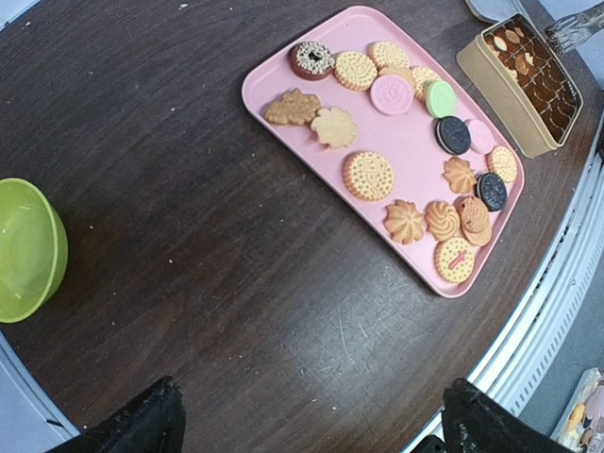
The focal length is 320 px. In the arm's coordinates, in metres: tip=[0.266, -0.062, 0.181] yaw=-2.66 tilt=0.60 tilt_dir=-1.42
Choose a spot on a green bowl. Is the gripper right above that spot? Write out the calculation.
Green bowl: at (32, 230)
Spot straight below the gripper: (269, 325)
Error right in the picture ≈ -0.223 m
Error up in the picture ≈ 0.072 m
Picture right, in the arm's axes = (cos(yaw), sin(yaw)) = (cos(-2.66), sin(-2.66)) = (-0.886, -0.463)
Picture up, in the arm's axes = (-sin(yaw), cos(yaw)) = (0.463, -0.886)
Move = error right × picture right + error up × picture up = -0.223 × (-0.886, -0.463) + 0.072 × (0.463, -0.886) = (0.231, 0.039) m
Target = tip + move = (0.266, -0.062) + (0.231, 0.039) = (0.497, -0.023) m
Length of the move = √(0.231² + 0.039²) = 0.234 m
Lined up (within 0.02 m)? 0.234 ≥ 0.02, so no
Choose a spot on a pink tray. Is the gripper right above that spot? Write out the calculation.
Pink tray: at (403, 139)
Spot straight below the gripper: (269, 325)
Error right in the picture ≈ 0.133 m
Error up in the picture ≈ 0.183 m
Picture right, in the arm's axes = (cos(yaw), sin(yaw)) = (cos(-2.66), sin(-2.66)) = (-0.886, -0.463)
Picture up, in the arm's axes = (-sin(yaw), cos(yaw)) = (0.463, -0.886)
Move = error right × picture right + error up × picture up = 0.133 × (-0.886, -0.463) + 0.183 × (0.463, -0.886) = (-0.033, -0.224) m
Target = tip + move = (0.266, -0.062) + (-0.033, -0.224) = (0.233, -0.286) m
Length of the move = √((-0.033)² + (-0.224)²) = 0.226 m
Lined up (within 0.02 m)? 0.226 ≥ 0.02, so no
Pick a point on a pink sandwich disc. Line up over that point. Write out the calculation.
Pink sandwich disc: at (391, 93)
Spot straight below the gripper: (269, 325)
Error right in the picture ≈ 0.116 m
Error up in the picture ≈ 0.226 m
Picture right, in the arm's axes = (cos(yaw), sin(yaw)) = (cos(-2.66), sin(-2.66)) = (-0.886, -0.463)
Picture up, in the arm's axes = (-sin(yaw), cos(yaw)) = (0.463, -0.886)
Move = error right × picture right + error up × picture up = 0.116 × (-0.886, -0.463) + 0.226 × (0.463, -0.886) = (0.002, -0.254) m
Target = tip + move = (0.266, -0.062) + (0.002, -0.254) = (0.268, -0.316) m
Length of the move = √(0.002² + (-0.254)²) = 0.254 m
Lined up before moving (within 0.02 m)? 0.254 ≥ 0.02, so no
